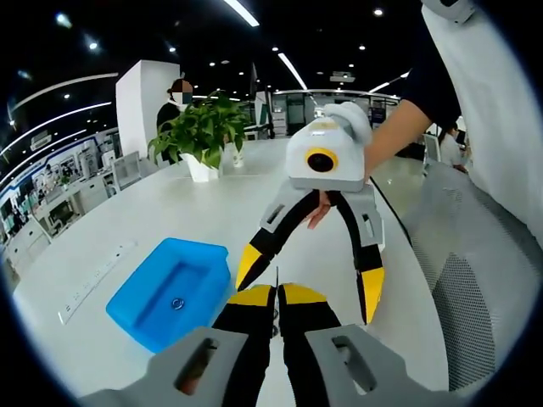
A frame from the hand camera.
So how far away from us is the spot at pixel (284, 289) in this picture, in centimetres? 10.1
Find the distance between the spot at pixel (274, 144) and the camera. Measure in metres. 1.371
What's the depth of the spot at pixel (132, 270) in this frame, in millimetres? 244
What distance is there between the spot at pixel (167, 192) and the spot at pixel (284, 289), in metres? 0.667
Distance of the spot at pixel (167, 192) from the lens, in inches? 23.9
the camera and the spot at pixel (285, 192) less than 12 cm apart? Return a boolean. False
